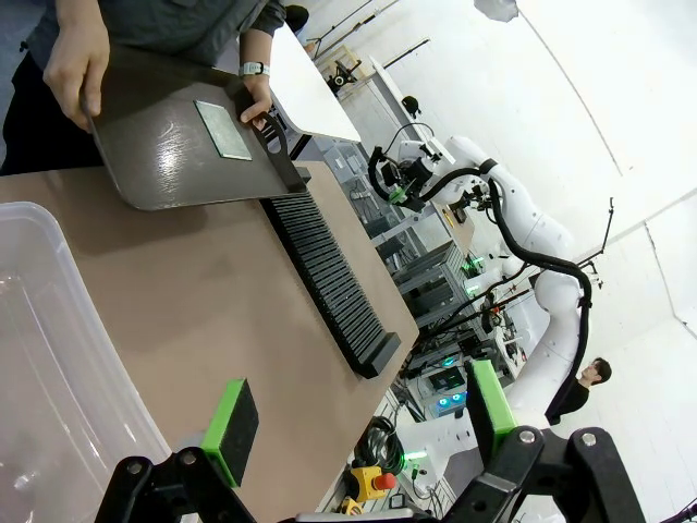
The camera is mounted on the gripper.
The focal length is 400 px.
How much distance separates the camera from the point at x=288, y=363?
0.64 m
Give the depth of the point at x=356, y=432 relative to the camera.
0.70 m
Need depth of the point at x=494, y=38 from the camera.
3.48 m
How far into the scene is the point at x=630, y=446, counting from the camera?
2.57 m
